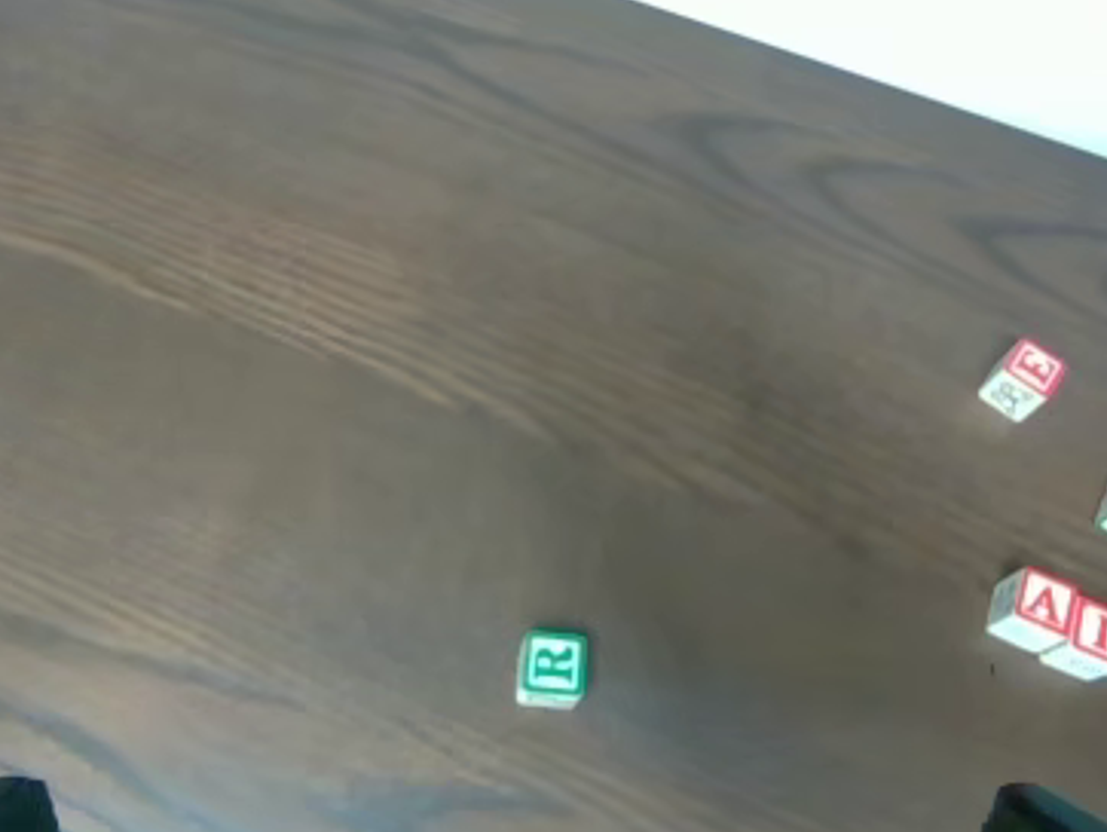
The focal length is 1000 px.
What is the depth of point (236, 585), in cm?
50.8
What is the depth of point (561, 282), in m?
0.596
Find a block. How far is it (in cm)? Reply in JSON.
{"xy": [551, 665], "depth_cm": 47.3}
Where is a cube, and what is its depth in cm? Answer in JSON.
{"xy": [1029, 619], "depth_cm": 50.3}
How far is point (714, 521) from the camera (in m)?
0.542
